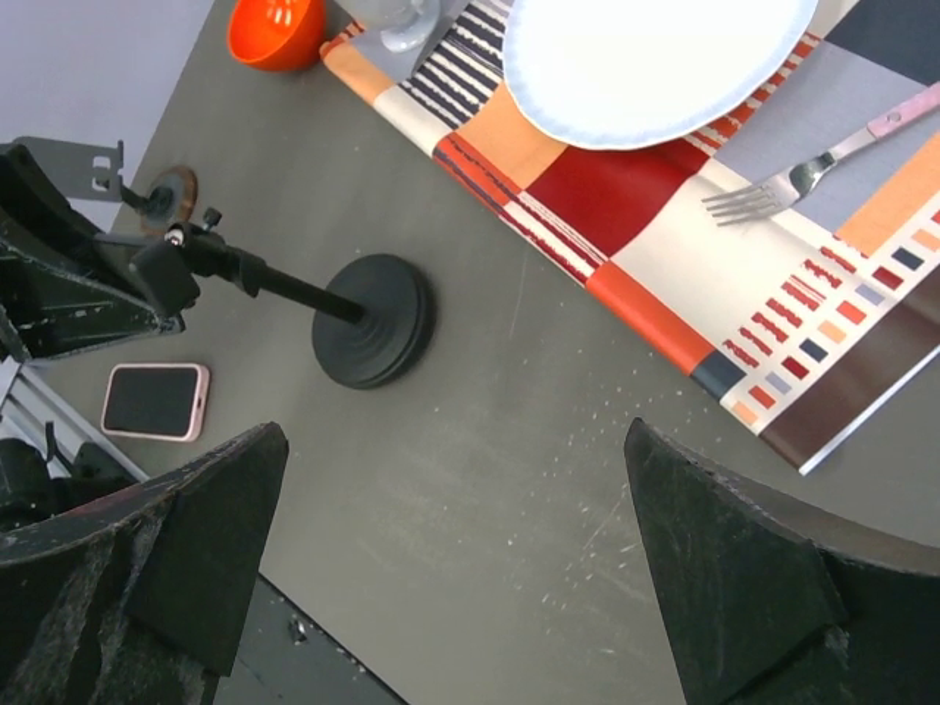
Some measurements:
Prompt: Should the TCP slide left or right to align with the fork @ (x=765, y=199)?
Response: Right

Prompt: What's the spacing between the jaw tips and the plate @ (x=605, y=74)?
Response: 36.2 centimeters

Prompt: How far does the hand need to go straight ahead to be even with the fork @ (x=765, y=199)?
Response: 22.4 centimeters

